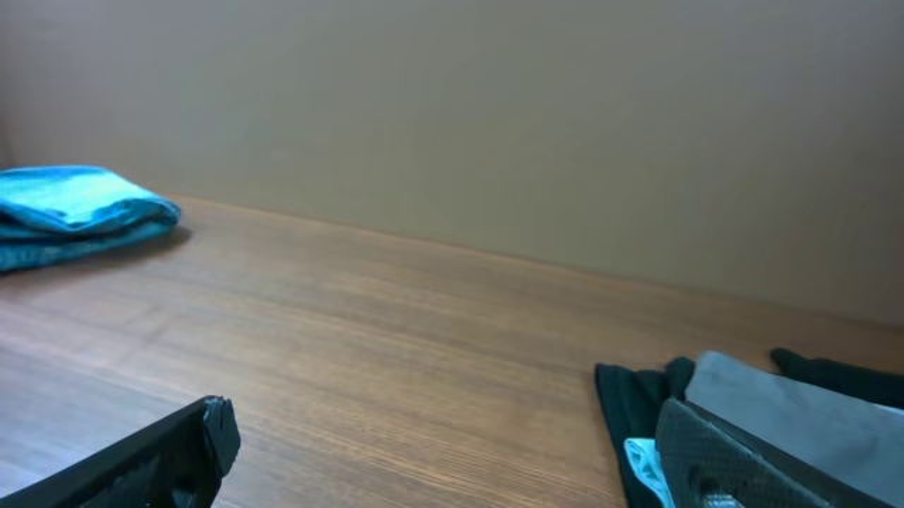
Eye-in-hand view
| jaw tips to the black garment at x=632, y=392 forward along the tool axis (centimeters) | 22 |
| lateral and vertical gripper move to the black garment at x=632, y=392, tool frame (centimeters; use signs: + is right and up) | (15, -19) |
